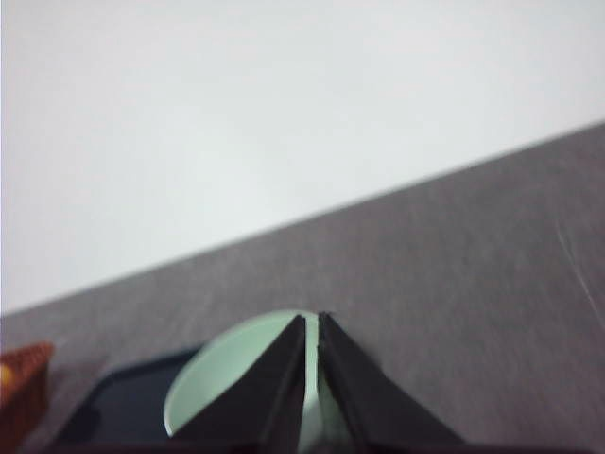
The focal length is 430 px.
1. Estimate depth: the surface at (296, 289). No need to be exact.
20 in
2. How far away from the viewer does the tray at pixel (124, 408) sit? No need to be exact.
17 in
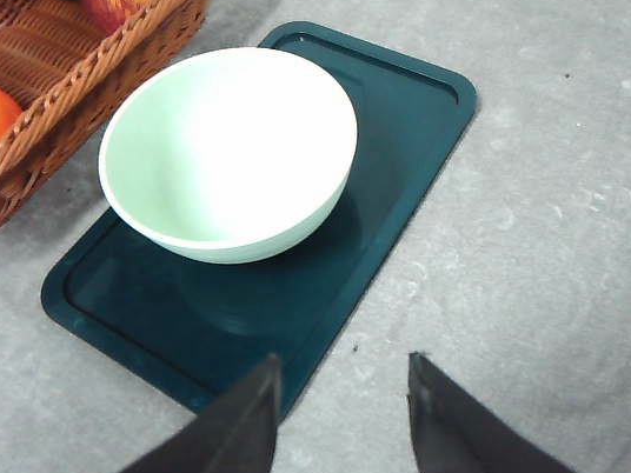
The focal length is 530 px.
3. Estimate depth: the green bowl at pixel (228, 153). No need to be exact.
13 in
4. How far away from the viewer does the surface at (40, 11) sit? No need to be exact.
17 in
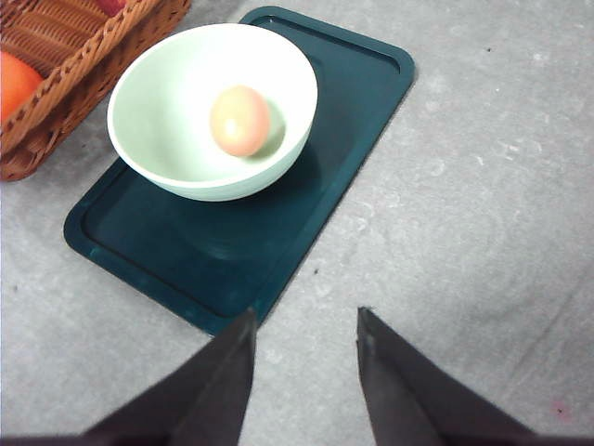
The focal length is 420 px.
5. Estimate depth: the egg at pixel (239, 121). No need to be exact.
11 in
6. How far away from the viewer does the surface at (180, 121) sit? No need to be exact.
12 in
